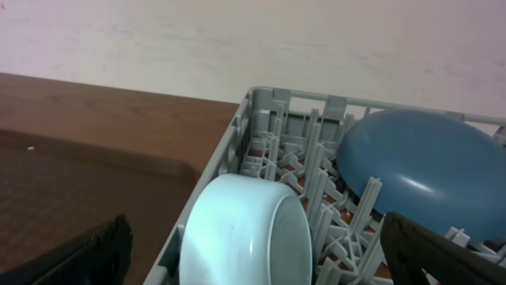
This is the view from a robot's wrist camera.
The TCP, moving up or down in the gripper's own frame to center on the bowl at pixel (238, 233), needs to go 3.7 cm down.
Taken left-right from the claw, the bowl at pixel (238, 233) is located 0.7 cm to the left.
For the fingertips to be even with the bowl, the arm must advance 4.0 cm.
